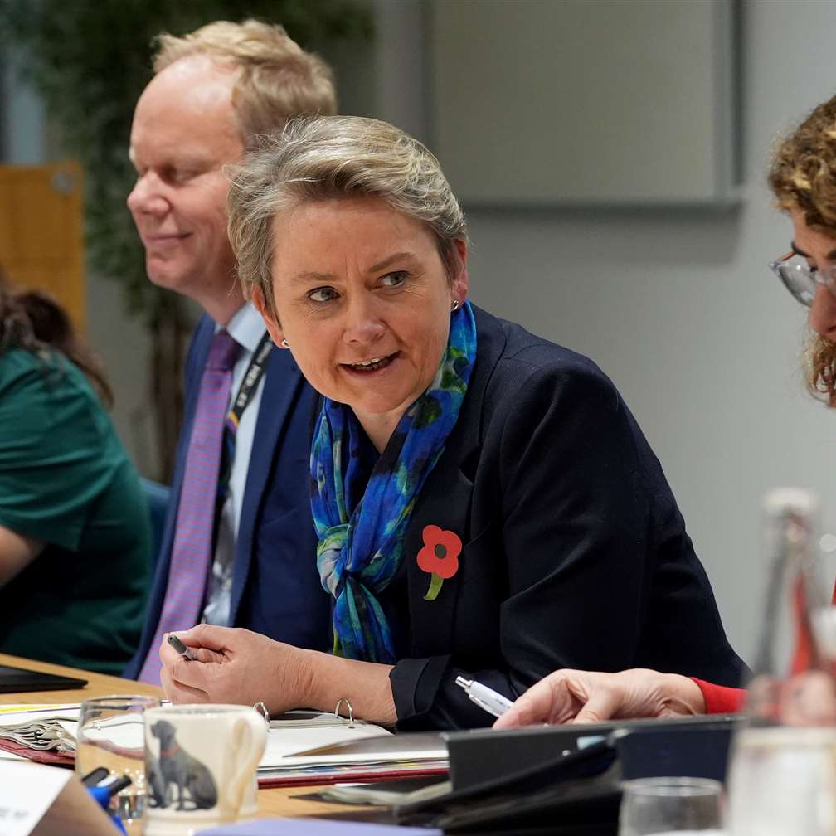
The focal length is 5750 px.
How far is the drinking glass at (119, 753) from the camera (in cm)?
454.0
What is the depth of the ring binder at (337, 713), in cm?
488.3
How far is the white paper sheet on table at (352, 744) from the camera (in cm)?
474.0
